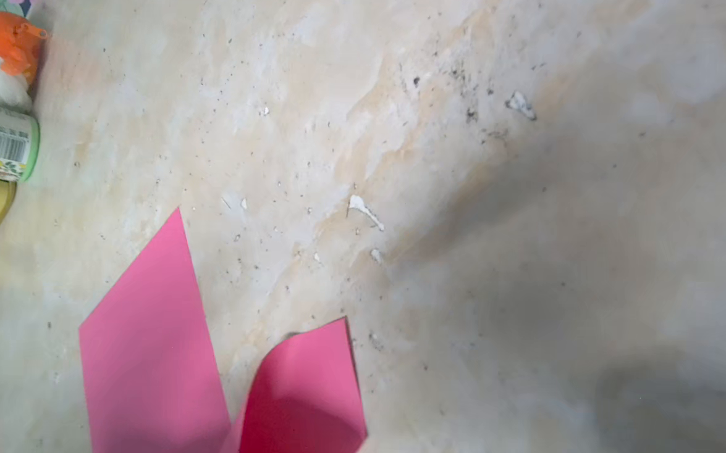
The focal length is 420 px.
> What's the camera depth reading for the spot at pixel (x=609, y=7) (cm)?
about 11.9cm
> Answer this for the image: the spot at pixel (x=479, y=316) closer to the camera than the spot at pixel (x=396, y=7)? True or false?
true
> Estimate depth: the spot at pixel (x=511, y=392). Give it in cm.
about 11.9cm
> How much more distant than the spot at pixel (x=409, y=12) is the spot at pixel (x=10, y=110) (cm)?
about 24.3cm
